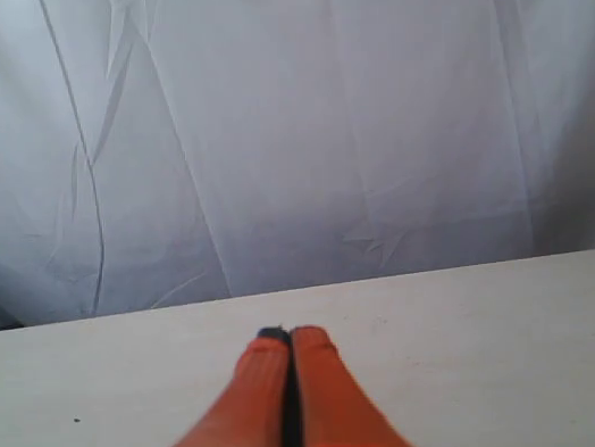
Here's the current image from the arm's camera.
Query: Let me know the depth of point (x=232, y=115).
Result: 77.6 cm from the camera.
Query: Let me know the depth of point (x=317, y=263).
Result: 88.0 cm from the camera.
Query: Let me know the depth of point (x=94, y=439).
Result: 58.9 cm from the camera.
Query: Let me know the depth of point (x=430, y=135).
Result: 76.6 cm from the camera.
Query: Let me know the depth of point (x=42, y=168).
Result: 84.3 cm from the camera.
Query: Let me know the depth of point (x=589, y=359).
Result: 55.0 cm from the camera.
